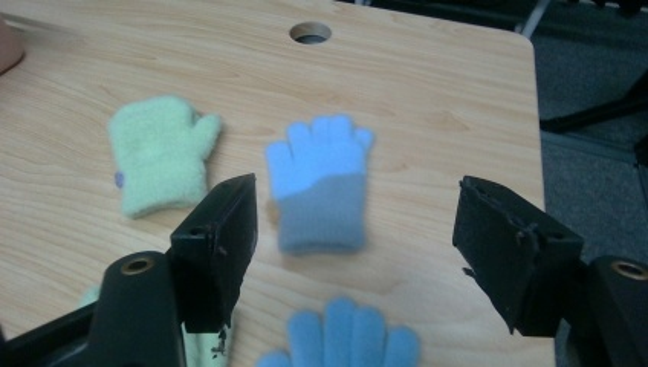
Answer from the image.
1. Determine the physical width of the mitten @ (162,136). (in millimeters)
72 millimeters
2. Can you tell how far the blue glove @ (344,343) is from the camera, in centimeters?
18.5 centimeters
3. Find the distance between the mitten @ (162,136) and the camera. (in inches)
10.3 inches
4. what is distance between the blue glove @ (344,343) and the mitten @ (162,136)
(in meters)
0.202 meters
